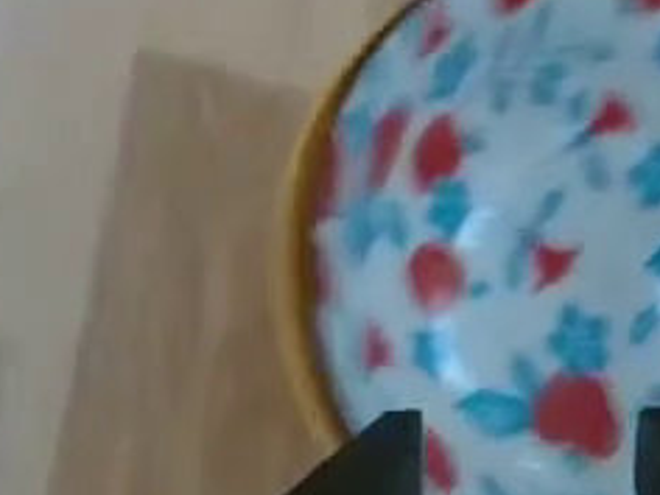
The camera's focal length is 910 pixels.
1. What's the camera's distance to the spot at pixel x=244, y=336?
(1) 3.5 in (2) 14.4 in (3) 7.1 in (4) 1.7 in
(3)
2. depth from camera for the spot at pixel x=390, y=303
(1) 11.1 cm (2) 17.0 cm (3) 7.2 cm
(2)
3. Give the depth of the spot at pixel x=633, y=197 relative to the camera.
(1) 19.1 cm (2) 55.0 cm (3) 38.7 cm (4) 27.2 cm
(1)
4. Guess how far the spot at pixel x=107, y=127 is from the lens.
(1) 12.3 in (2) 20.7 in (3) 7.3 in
(3)
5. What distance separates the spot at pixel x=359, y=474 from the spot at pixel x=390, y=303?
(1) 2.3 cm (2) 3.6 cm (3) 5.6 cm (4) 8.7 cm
(4)
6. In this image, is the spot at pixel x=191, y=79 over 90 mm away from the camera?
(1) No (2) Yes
(2)
